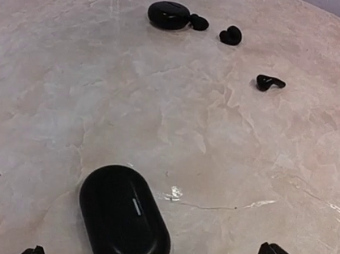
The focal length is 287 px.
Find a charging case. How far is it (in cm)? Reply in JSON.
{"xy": [124, 221], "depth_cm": 13.6}
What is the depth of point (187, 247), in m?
0.148
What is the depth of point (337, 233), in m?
0.152
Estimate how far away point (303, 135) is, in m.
0.212
